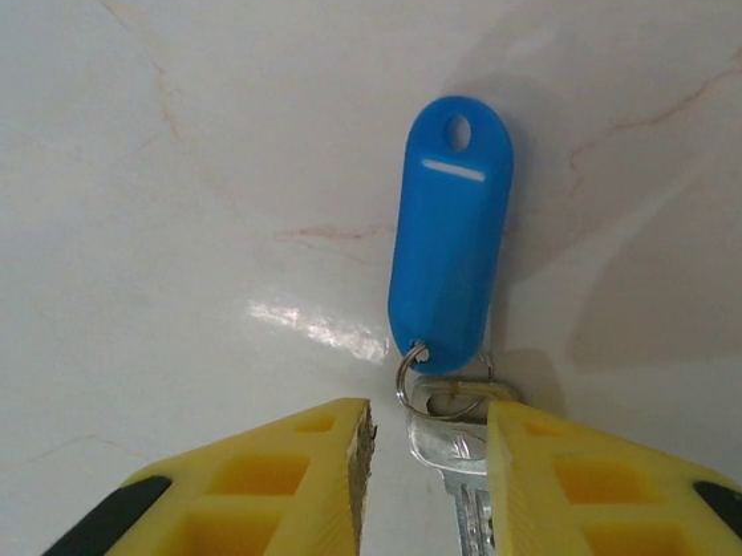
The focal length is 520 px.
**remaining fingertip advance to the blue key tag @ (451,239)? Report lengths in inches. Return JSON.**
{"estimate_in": 0.3}

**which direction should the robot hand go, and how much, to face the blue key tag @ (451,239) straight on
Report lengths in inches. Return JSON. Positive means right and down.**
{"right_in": 0.1, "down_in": -1.3}

